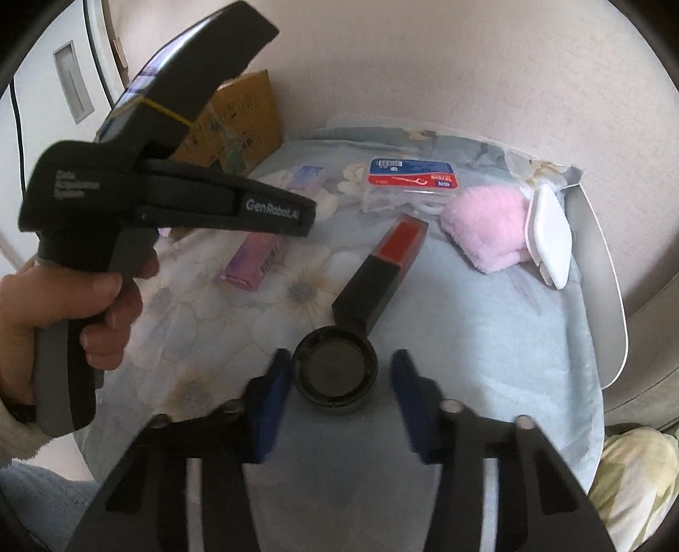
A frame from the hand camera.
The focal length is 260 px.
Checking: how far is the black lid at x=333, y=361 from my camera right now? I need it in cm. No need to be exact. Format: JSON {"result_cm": 12}
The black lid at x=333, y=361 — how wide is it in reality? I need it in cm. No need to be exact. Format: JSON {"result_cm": 4}
